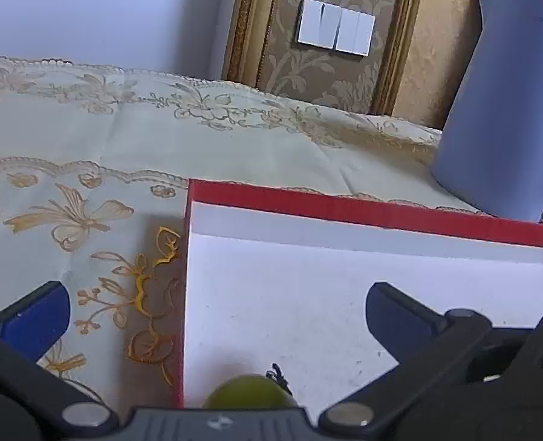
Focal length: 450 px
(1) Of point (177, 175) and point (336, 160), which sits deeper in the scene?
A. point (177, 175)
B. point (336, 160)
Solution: B
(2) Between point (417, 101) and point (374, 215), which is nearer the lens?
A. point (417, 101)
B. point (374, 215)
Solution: B
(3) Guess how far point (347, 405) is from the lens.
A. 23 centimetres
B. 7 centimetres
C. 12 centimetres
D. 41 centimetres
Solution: B
